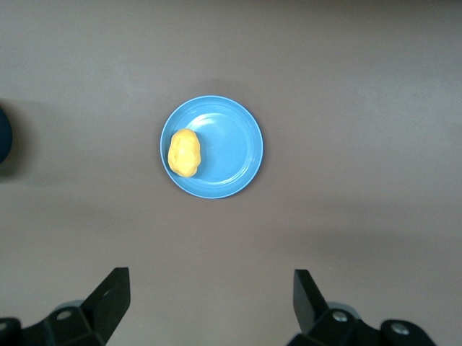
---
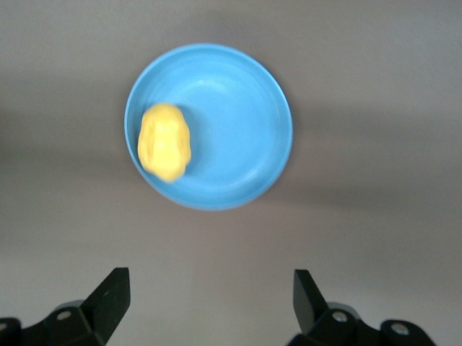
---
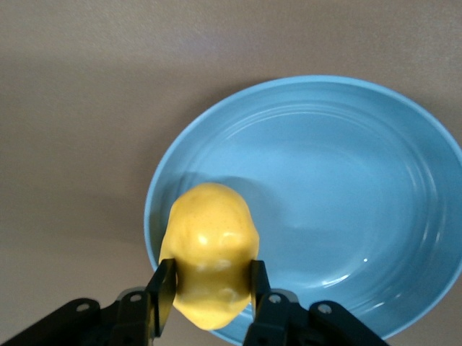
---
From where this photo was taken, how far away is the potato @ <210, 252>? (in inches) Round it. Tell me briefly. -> Somewhere near 6 inches.
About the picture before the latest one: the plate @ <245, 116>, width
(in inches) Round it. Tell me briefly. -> Probably around 8 inches.
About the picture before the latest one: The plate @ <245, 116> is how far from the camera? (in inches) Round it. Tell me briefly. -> Close to 13 inches.
